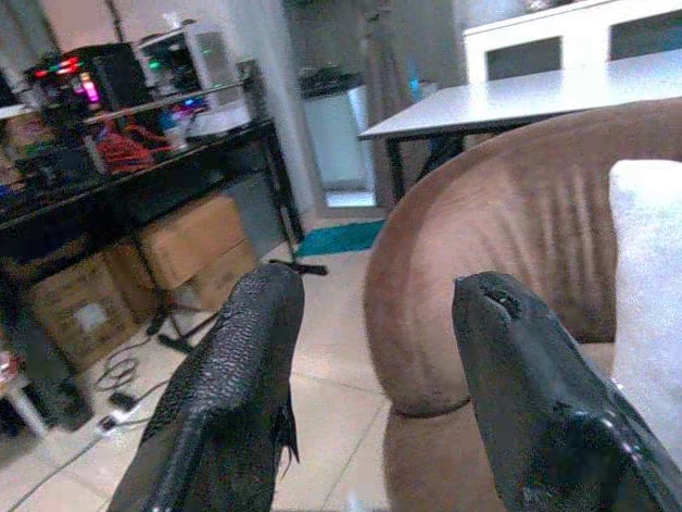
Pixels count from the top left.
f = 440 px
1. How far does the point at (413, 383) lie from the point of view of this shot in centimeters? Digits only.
66.9
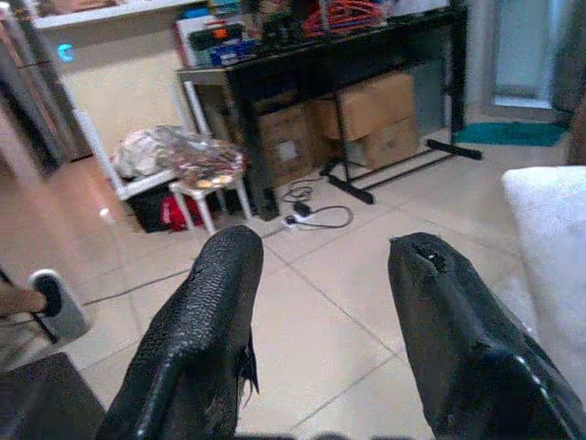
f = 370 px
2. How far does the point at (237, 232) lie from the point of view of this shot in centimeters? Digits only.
9.6
